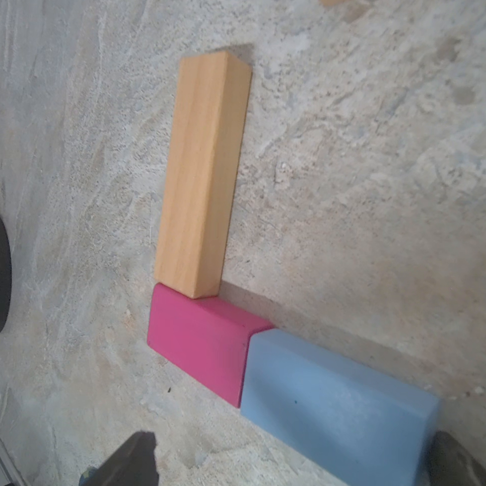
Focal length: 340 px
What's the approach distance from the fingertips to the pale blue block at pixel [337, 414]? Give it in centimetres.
0.6 centimeters
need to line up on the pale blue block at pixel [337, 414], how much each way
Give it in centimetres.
Right: 1.4 centimeters / up: 0.5 centimeters
